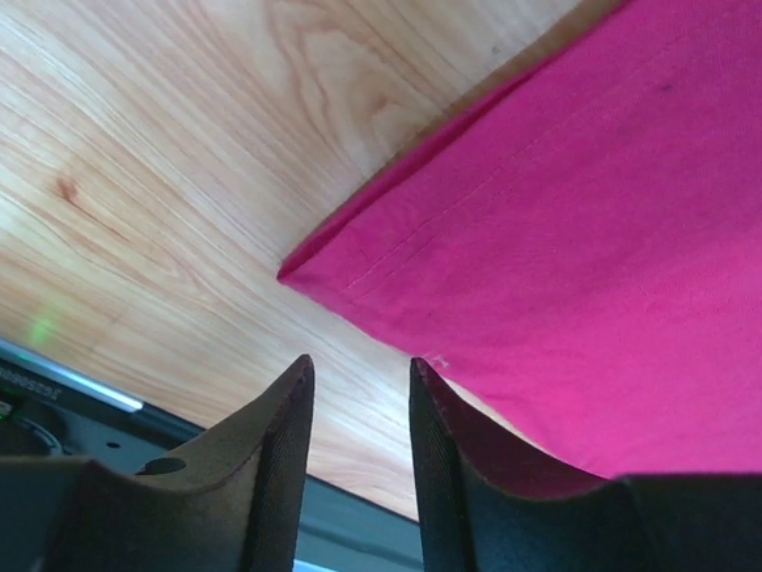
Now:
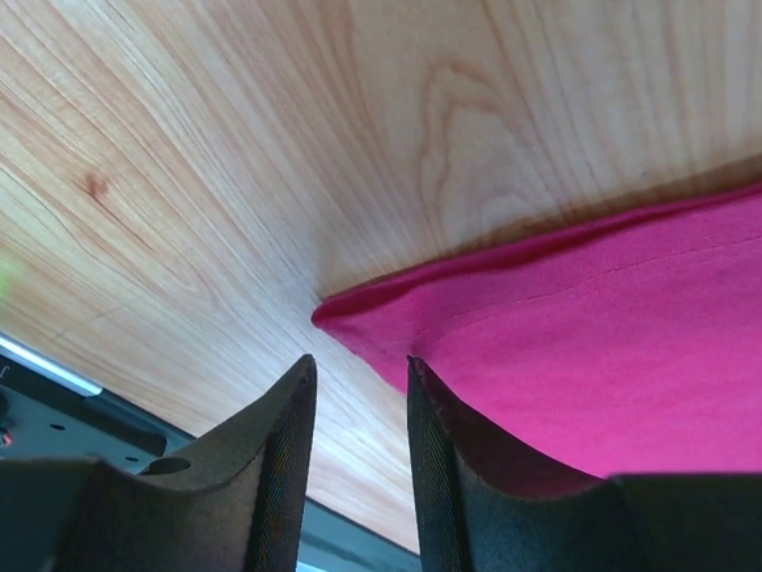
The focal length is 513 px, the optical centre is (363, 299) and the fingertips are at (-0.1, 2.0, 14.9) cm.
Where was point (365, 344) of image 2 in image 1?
[331, 294]
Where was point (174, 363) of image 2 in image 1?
[190, 360]
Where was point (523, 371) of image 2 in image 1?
[492, 295]
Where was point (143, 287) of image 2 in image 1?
[135, 281]
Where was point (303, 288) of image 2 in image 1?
[260, 249]
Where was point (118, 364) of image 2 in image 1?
[147, 372]
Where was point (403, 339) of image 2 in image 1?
[359, 278]
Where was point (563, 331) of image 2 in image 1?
[508, 240]
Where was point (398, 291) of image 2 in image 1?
[336, 230]
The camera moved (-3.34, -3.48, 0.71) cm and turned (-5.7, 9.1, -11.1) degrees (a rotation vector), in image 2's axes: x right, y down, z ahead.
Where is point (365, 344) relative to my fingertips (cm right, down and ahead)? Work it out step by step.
Same point in image 1: (331, 294)
Lens distortion: small
Without the rotation = (331, 294) rotated by (5.7, -9.1, 11.1) degrees = (254, 228)
Parallax in y = 228 - 344 = -116 px
Pixels from centre = 228 - 299 = -71 px
Depth = (focal length * move down - pixels from centre * move ahead) / parallax = (513 * (-3.48) - (-71) * 0.71) / (-116) = (-1785.24 - (-50.41)) / (-116) = -1734.83 / (-116) = 15.0 cm
Right of the camera = (x - centre x) * depth / focal length = (365 - 363) * 15.0 / 513 = 0.1 cm
Down from the camera = (y - centre y) * depth / focal length = (344 - 299) * 15.0 / 513 = 1.3 cm
Offset = (right, down, depth) - fingertips = (0.1, 1.3, 15.0) - (-0.1, 2.0, 14.9) = (0.2, -0.7, 0.1) cm
Is that point where the fingertips would close? maybe
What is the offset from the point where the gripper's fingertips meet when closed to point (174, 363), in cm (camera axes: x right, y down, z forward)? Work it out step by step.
Same point in image 1: (190, 360)
Lens distortion: small
Without the rotation = (190, 360) rotated by (5.7, -9.1, 11.1) degrees = (90, 266)
Parallax in y = 266 - 363 = -97 px
Pixels from centre = 266 - 299 = -33 px
Depth = (focal length * move down - pixels from centre * move ahead) / parallax = (513 * (-3.48) - (-33) * 0.71) / (-97) = (-1785.24 - (-23.43)) / (-97) = -1761.81 / (-97) = 18.2 cm
Right of the camera = (x - centre x) * depth / focal length = (174 - 363) * 18.2 / 513 = -6.7 cm
Down from the camera = (y - centre y) * depth / focal length = (363 - 299) * 18.2 / 513 = 2.3 cm
Offset = (right, down, depth) - fingertips = (-6.7, 2.3, 18.2) - (-0.1, 2.0, 14.9) = (-6.6, 0.3, 3.3) cm
Is that point where the fingertips would close? no
